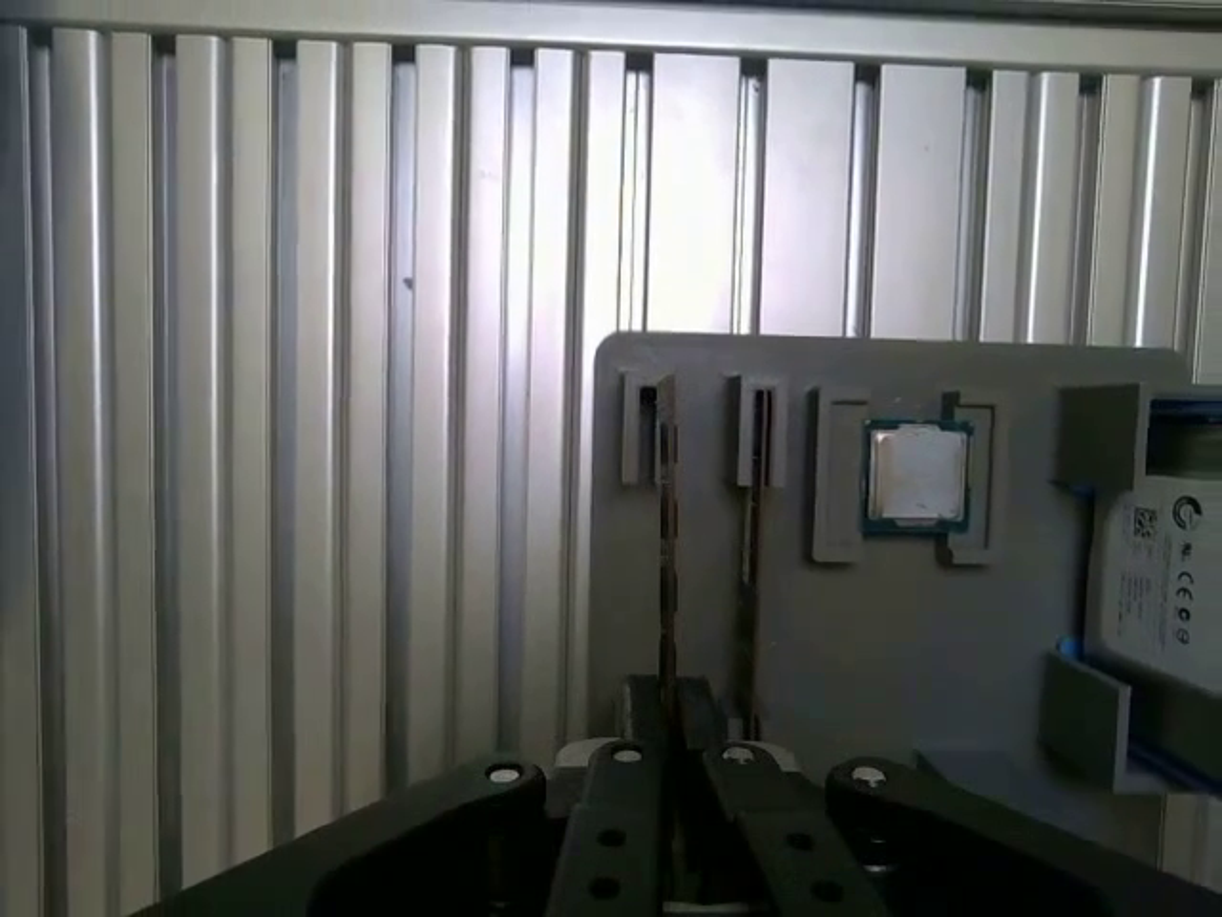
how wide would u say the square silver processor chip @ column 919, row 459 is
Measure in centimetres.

3.2cm

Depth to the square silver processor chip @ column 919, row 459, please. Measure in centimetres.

24.4cm

